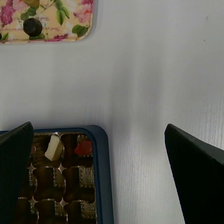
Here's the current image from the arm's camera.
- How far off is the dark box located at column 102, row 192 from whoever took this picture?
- 10.2 inches
